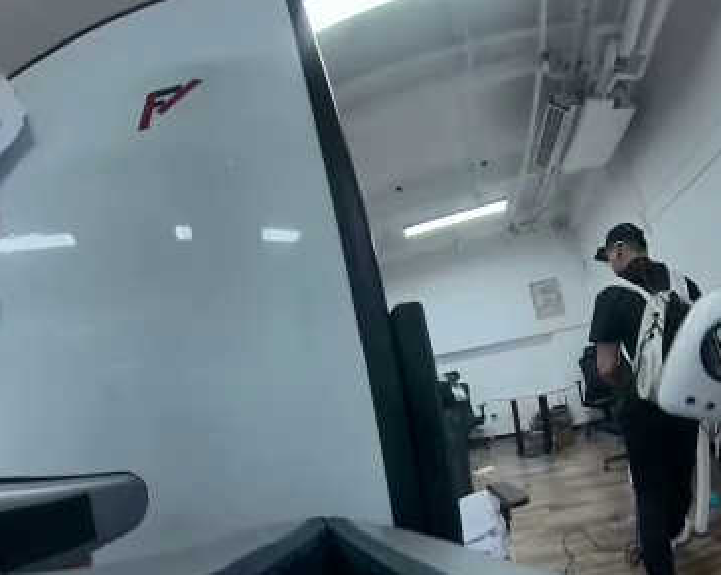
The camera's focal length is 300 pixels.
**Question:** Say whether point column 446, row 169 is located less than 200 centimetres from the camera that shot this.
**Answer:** no

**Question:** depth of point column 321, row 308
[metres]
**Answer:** about 0.20 metres

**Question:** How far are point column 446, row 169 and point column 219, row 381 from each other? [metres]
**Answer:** about 4.01 metres

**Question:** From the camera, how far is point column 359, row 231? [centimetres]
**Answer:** about 22 centimetres

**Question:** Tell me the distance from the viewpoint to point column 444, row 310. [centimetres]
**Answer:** about 450 centimetres

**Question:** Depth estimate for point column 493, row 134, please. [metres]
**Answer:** about 3.25 metres

